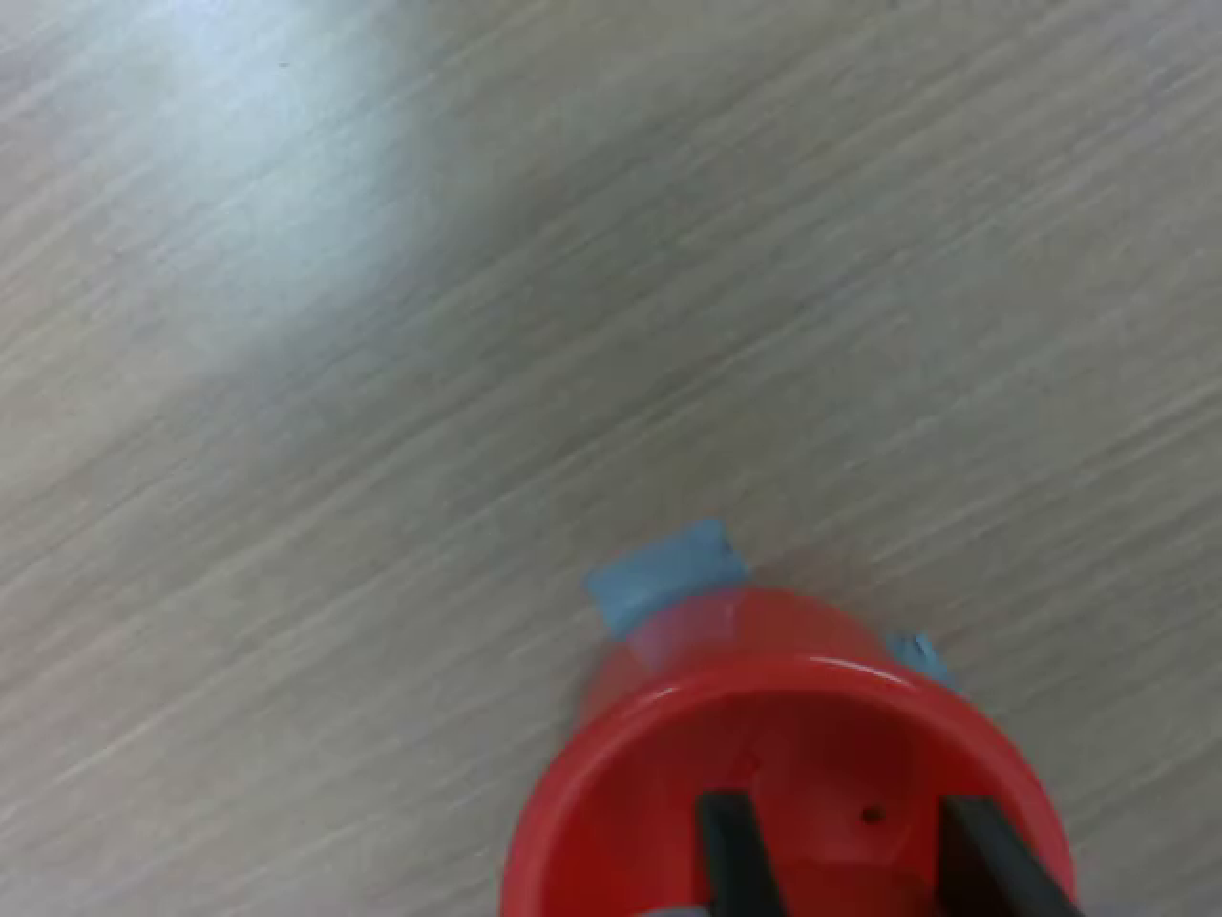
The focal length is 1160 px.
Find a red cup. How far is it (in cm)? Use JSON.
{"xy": [837, 763], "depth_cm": 26.2}
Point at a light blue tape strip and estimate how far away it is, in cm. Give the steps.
Pixel: (690, 564)
Edge pixels: (600, 610), (731, 548)
Apparent span = sqrt((731 - 600)**2 + (610 - 548)**2) = 145 px
True span ~ 3.3 cm
Depth = focal length * true span / apparent span = 1160 * 3.3 / 145 = 26.4 cm
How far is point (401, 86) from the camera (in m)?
0.247
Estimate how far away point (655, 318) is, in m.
0.253
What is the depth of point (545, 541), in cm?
26.2
